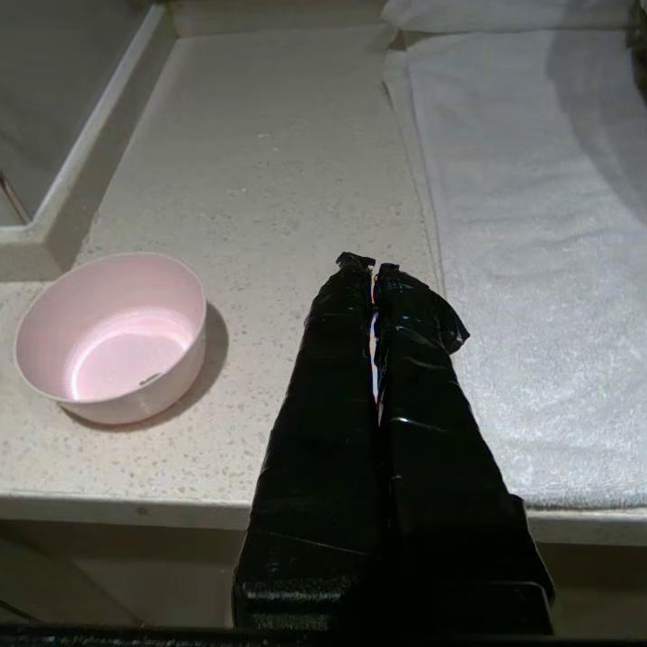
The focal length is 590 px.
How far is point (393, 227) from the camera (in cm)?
44.9
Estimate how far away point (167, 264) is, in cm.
39.1
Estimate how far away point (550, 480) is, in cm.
31.5
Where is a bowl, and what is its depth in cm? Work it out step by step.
Position in the image: (112, 329)
Opposite edges: (16, 338), (205, 338)
Apparent size = 205 - 16 = 189 px
True size ≈ 12.2 cm
Distance from the camera = focal length * true size / apparent size = 590 * 12.2 / 189 = 38.1 cm
